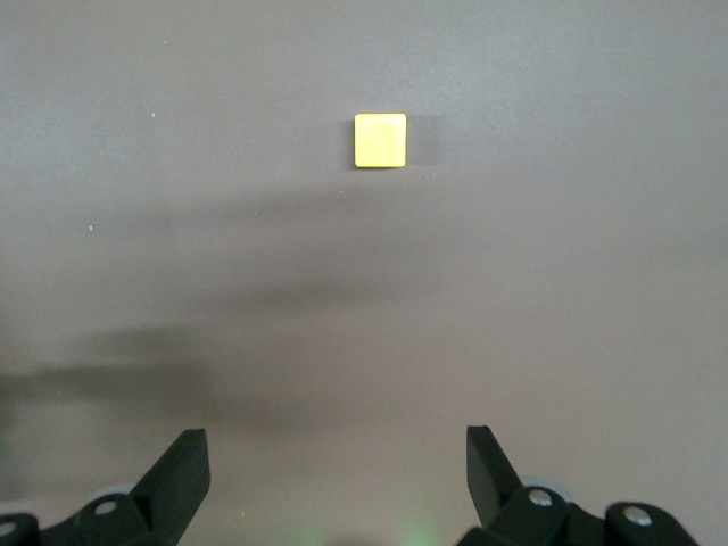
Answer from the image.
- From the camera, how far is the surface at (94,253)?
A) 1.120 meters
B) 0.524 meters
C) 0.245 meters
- B)
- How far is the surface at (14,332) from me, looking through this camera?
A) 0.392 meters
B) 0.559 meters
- B)
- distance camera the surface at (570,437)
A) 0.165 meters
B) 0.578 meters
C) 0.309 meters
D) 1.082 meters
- B)
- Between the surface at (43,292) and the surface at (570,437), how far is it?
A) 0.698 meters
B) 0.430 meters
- A)
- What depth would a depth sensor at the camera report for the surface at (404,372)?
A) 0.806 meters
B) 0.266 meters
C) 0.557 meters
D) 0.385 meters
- C)
